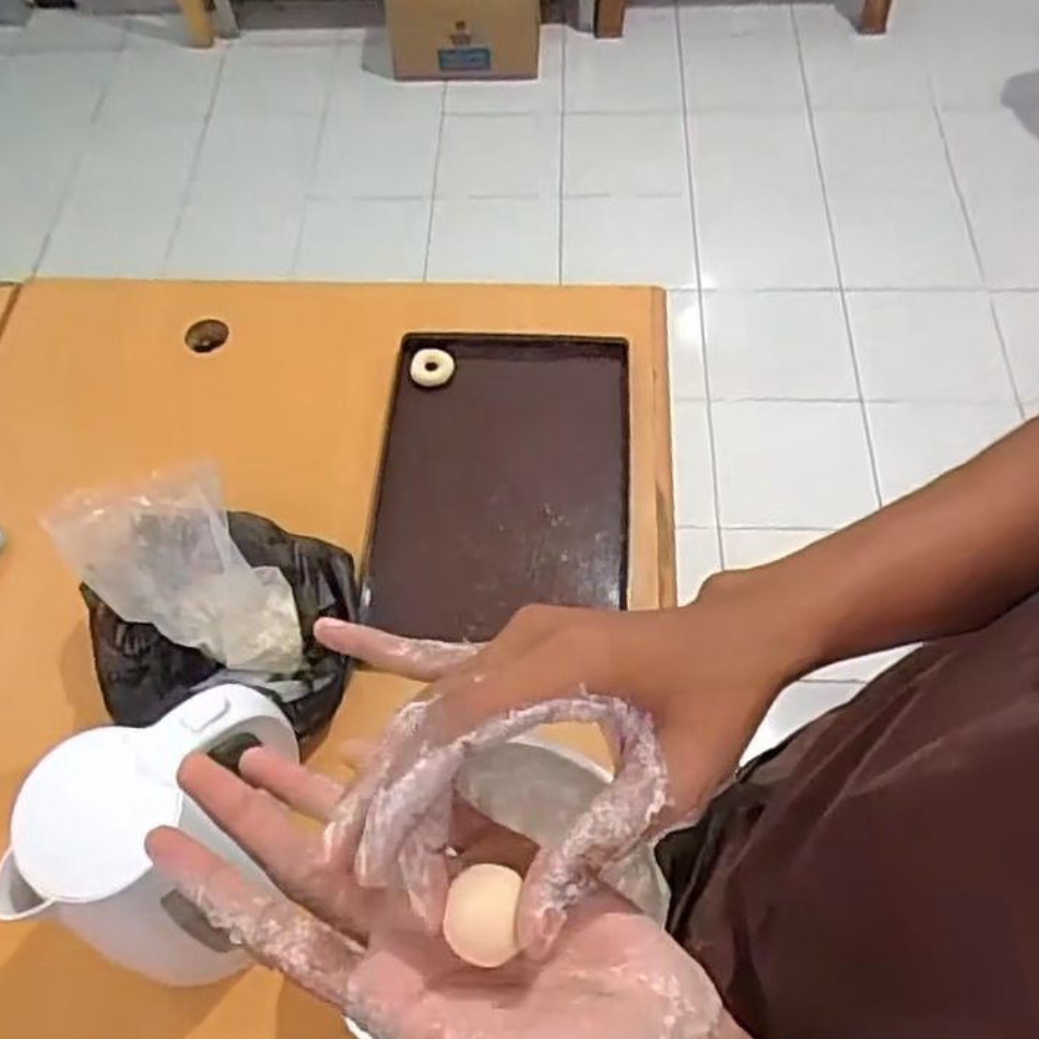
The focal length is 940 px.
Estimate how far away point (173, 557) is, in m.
0.70
